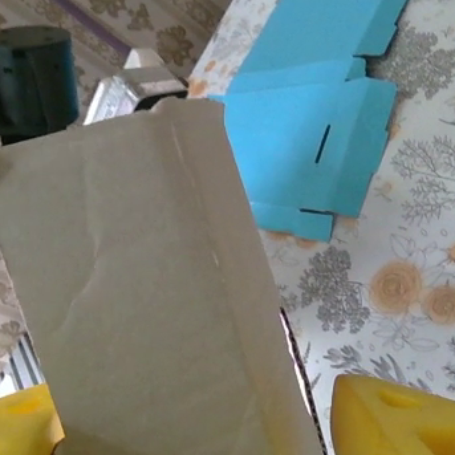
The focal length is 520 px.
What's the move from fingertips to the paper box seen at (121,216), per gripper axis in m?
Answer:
left 0.013, up 0.038, back 0.002
